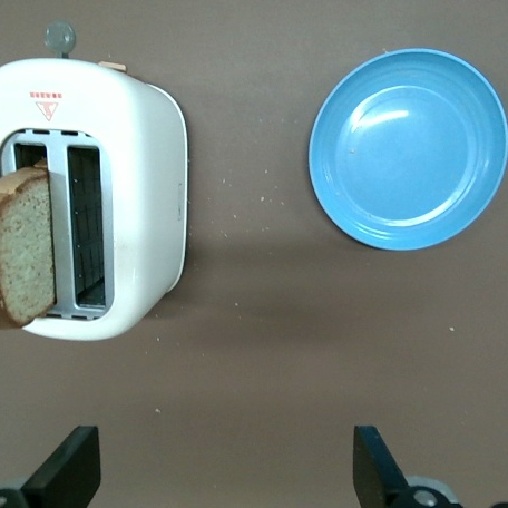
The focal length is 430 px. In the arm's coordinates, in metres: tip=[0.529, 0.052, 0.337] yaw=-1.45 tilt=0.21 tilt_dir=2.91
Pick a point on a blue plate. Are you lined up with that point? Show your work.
Blue plate: at (409, 150)
Going straight down, the gripper lands at: (268, 240)
Offset right in the image ≈ 0.151 m
Offset up in the image ≈ 0.096 m
Image right, in the arm's axes = (cos(yaw), sin(yaw)) = (cos(-1.45), sin(-1.45)) = (0.121, -0.993)
Image up, in the arm's axes = (-sin(yaw), cos(yaw)) = (0.993, 0.121)
Move = offset right × image right + offset up × image up = 0.151 × (0.121, -0.993) + 0.096 × (0.993, 0.121) = (0.114, -0.138) m
Goal = tip + move = (0.529, 0.052) + (0.114, -0.138) = (0.643, -0.086) m
Distance to move = √(0.114² + (-0.138)²) = 0.179 m
Lined up (within 0.02 m)? 0.179 ≥ 0.02, so no
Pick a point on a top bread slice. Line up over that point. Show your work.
Top bread slice: at (8, 250)
Going straight down, the gripper lands at: (268, 240)
Offset right in the image ≈ -0.162 m
Offset up in the image ≈ 0.043 m, after correcting for the viewing angle (in raw pixels, the point is below the landing spot)
Image right, in the arm's axes = (cos(yaw), sin(yaw)) = (cos(-1.45), sin(-1.45)) = (0.121, -0.993)
Image up, in the arm's axes = (-sin(yaw), cos(yaw)) = (0.993, 0.121)
Move = offset right × image right + offset up × image up = -0.162 × (0.121, -0.993) + 0.043 × (0.993, 0.121) = (0.023, 0.166) m
Goal = tip + move = (0.529, 0.052) + (0.023, 0.166) = (0.552, 0.218) m
Distance to move = √(0.023² + 0.166²) = 0.168 m
Lined up before moving (within 0.02 m)? 0.168 ≥ 0.02, so no
